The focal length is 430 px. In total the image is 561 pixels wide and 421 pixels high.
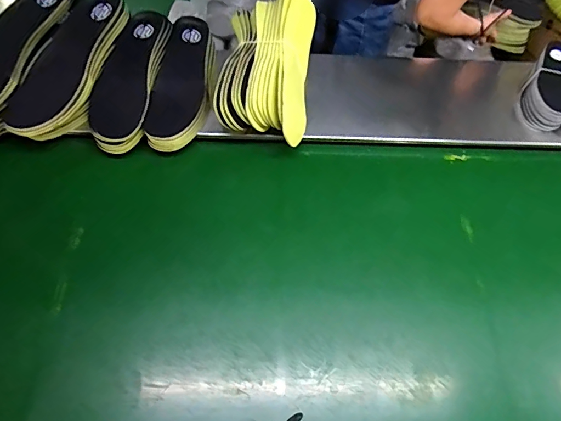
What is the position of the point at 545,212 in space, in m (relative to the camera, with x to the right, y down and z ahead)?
(0.483, 0.004, 0.772)

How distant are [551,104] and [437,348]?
0.548m

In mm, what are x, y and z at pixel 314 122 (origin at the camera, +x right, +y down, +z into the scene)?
(88, -227, 1112)

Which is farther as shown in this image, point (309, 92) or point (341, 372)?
point (309, 92)

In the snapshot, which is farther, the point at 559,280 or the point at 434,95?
the point at 434,95

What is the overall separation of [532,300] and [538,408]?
0.545 feet

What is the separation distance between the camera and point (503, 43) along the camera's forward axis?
47.85 inches

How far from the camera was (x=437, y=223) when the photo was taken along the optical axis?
2.371ft

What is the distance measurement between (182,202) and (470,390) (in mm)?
550

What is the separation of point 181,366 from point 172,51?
1.894 ft

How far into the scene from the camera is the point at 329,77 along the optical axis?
1.047m

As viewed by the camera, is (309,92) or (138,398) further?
(309,92)

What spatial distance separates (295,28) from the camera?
81.4 centimetres

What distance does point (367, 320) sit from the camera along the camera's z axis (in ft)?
2.074

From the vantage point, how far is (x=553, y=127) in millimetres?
831

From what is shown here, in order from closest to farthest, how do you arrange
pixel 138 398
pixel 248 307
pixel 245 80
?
pixel 138 398, pixel 248 307, pixel 245 80

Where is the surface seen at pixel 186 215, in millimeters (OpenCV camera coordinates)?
(-166, 9, 755)

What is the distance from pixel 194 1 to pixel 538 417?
1794 mm

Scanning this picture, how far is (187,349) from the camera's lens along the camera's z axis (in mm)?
610

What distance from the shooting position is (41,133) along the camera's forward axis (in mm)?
756

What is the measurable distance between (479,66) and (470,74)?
0.042m

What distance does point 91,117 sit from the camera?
754 millimetres

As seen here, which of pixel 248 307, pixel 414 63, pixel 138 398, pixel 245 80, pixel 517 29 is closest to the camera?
pixel 138 398
